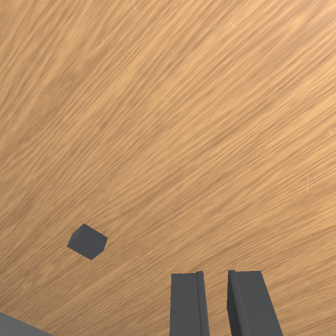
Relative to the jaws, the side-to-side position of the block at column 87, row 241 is one hundred twenty-one millimetres left.
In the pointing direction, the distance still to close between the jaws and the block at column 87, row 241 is two hundred nine millimetres.
